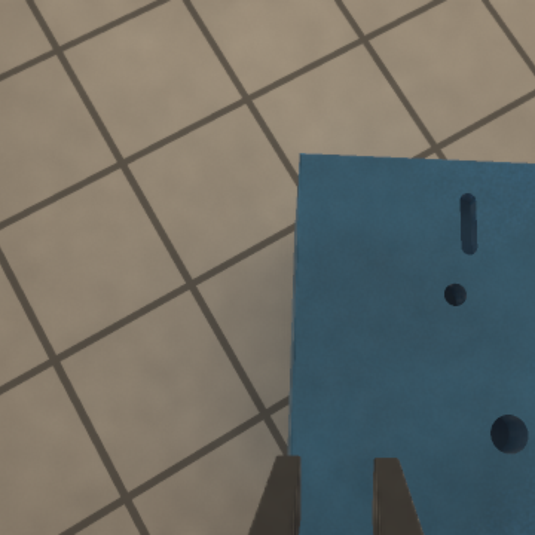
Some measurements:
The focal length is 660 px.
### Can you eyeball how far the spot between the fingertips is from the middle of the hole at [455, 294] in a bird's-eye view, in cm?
5.4

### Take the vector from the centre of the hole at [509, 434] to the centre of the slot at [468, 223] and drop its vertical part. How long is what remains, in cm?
5.3

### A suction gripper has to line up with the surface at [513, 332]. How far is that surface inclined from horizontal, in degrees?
0

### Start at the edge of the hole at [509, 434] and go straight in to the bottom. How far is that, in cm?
1.4

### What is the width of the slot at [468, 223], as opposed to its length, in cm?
0.4

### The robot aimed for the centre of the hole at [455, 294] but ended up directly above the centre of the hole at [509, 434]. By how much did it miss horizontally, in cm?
3.6

